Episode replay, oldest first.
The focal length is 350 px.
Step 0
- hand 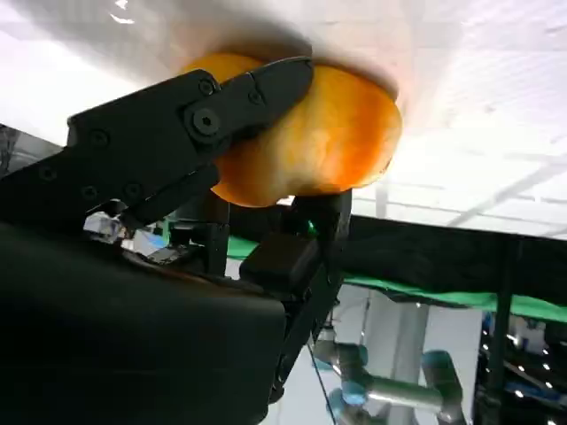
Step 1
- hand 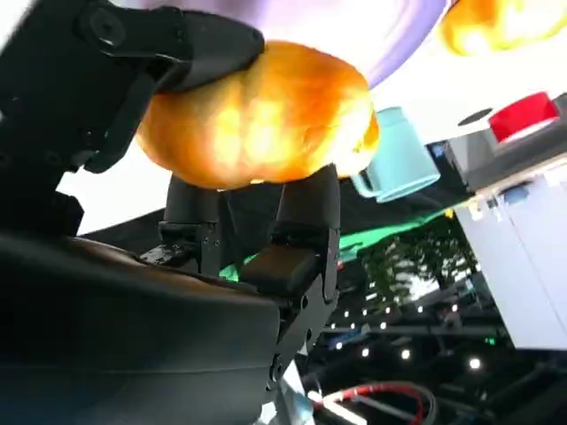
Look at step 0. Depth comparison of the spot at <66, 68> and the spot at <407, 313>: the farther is the spot at <407, 313>.
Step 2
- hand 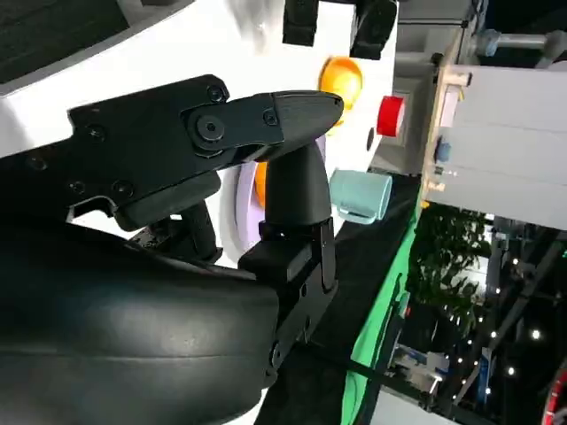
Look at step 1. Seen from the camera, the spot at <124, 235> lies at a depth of 30.0 inches.
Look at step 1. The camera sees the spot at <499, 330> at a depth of 171.5 inches.
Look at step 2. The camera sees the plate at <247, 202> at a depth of 13.0 inches.
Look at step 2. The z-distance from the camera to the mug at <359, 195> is 23.3 inches.
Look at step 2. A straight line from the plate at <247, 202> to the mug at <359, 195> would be 12.2 inches long.
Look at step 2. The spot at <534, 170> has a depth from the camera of 83.0 inches.
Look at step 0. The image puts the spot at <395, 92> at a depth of 5.5 inches.
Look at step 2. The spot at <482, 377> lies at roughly 176.8 inches from the camera.
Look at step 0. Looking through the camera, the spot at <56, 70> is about 7.2 inches away.
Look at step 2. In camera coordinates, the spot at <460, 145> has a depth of 85.5 inches.
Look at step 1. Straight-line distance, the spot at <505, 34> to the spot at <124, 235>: 29.4 inches.
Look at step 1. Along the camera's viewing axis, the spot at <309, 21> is 8.5 inches out.
